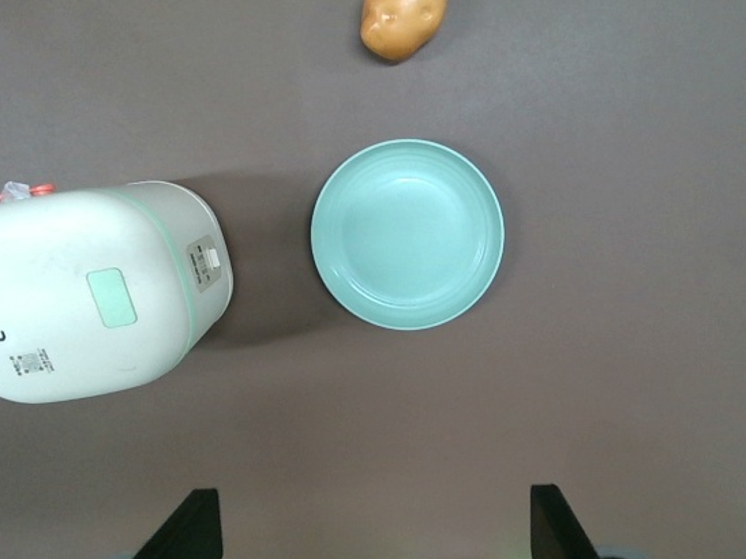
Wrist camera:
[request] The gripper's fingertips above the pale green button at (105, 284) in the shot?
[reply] no
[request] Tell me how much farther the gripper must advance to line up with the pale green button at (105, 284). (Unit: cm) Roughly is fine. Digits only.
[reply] 24
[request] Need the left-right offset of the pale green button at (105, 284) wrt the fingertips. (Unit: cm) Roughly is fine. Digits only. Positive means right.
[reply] -22
